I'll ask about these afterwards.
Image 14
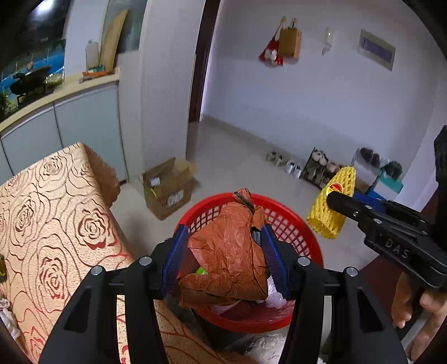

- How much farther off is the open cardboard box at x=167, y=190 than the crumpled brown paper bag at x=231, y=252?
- roughly 80.5 centimeters
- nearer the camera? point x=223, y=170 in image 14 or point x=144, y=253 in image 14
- point x=144, y=253 in image 14
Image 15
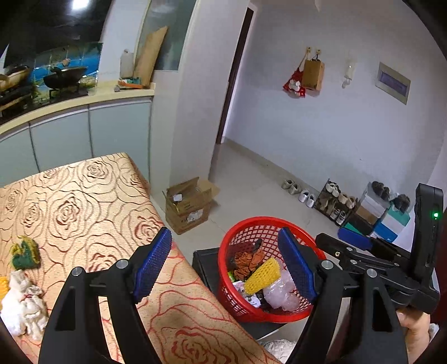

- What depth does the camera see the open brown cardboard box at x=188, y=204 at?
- roughly 97.1 centimeters
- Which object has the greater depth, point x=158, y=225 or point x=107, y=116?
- point x=107, y=116
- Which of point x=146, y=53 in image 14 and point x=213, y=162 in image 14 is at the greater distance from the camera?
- point x=213, y=162 in image 14
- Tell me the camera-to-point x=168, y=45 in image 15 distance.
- roughly 67.8 centimeters
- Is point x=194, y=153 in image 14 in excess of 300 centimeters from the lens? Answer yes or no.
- no
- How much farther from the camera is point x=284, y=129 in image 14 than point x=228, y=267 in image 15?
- 141.5 centimeters
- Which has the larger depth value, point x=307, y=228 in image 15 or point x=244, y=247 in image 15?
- point x=307, y=228 in image 15
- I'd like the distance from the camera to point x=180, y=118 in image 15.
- roughly 79.4 centimeters
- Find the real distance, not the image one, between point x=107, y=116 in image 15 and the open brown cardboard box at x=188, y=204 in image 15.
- roughly 69.1 centimeters
